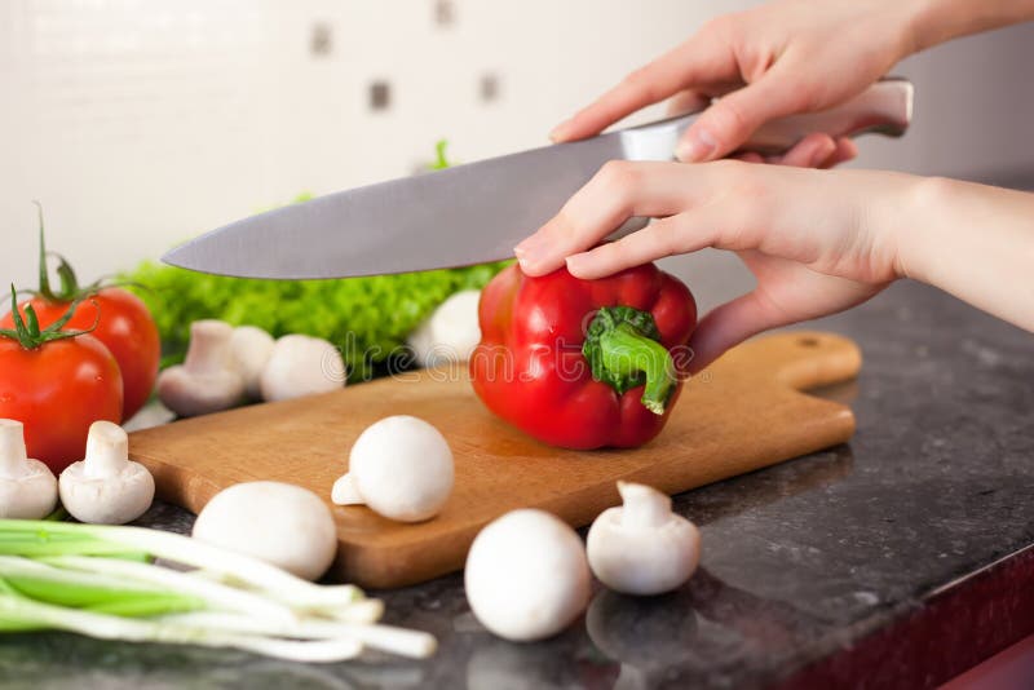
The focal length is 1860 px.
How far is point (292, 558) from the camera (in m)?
0.623
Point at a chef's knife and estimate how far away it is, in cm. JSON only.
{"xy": [478, 203], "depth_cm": 76.9}
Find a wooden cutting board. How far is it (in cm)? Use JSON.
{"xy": [507, 456], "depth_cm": 73.3}
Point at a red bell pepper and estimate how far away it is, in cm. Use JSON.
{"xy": [584, 354], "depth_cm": 74.0}
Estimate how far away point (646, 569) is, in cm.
62.5
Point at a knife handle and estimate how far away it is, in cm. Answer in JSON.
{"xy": [791, 129], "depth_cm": 84.5}
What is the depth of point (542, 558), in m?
0.593
